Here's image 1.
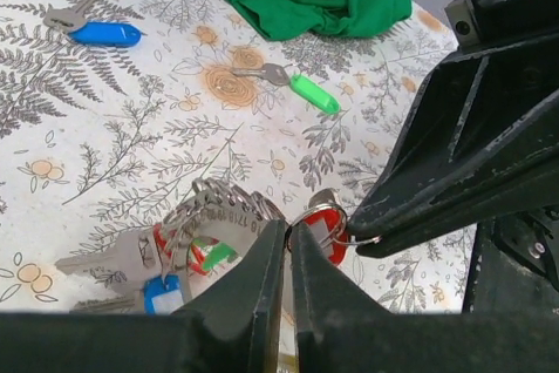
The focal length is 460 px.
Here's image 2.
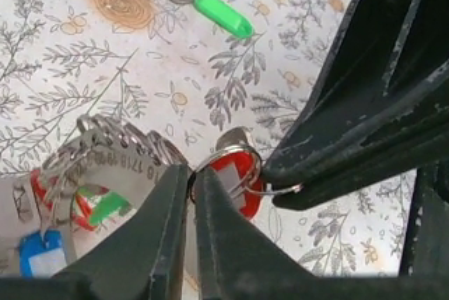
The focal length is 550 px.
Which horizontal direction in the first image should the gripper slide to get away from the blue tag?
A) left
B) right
B) right
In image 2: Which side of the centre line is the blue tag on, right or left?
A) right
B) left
B) left
